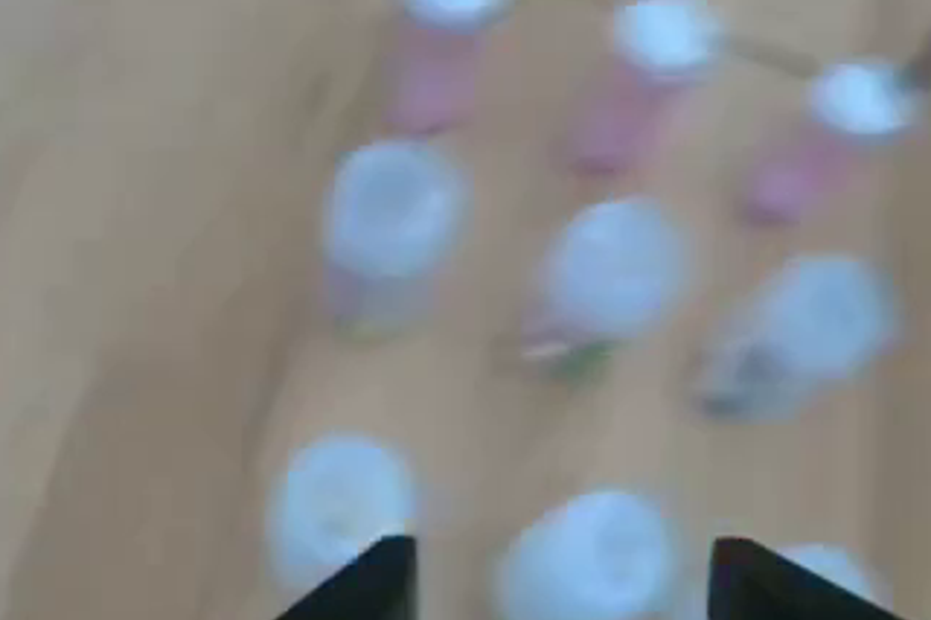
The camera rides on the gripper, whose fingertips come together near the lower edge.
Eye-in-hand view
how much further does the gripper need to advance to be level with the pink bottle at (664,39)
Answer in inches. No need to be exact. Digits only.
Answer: 8
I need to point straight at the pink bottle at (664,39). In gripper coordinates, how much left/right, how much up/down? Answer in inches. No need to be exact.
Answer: 2 right, then 3 up
